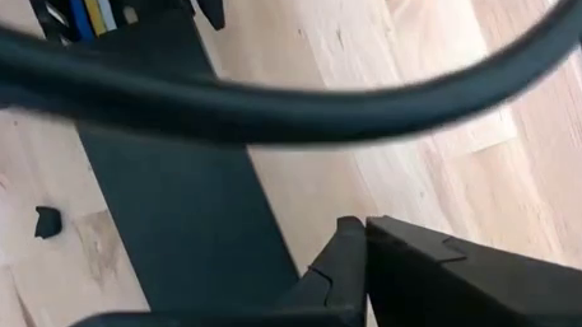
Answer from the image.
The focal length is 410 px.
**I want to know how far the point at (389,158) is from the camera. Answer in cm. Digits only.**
20.0

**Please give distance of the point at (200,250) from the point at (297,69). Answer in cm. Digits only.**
9.9

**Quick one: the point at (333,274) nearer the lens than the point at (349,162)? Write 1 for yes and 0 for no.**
1

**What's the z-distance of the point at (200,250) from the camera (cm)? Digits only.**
14.7

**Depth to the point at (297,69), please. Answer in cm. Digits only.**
20.0

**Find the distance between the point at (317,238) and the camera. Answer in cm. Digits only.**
19.6

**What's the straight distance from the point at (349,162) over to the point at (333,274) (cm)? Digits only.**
13.0

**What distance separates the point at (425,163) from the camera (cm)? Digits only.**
20.1

